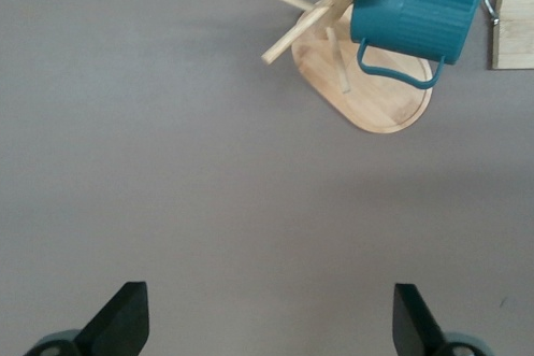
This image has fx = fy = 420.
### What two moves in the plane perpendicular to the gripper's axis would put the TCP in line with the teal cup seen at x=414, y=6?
10.5 centimetres to the right, 16.3 centimetres up

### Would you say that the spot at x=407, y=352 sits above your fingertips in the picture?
no

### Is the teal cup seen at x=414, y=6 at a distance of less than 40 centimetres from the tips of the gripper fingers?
yes

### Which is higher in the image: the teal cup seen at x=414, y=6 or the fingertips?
the teal cup seen at x=414, y=6

